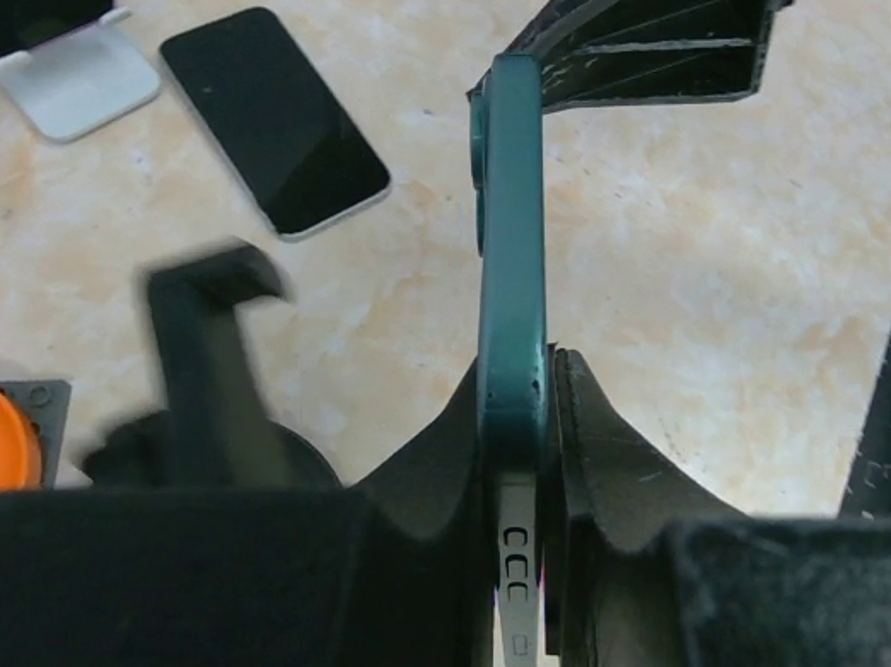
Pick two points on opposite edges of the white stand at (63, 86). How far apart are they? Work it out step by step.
Actual size ≈ 6.6 cm
Edge pixels: (21, 106), (138, 52)
Size in pixels = √((138 - 21)² + (106 - 52)²) = 129 px
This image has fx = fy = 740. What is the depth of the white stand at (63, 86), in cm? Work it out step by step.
Distance from the camera = focal length · actual size / size in pixels = 740 · 6.6 / 129 = 37.9 cm
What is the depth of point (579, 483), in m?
0.084
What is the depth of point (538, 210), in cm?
9.4
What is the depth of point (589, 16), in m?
0.186
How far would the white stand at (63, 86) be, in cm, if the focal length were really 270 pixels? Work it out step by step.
Distance from the camera = focal length · actual size / size in pixels = 270 · 6.6 / 129 = 13.8 cm
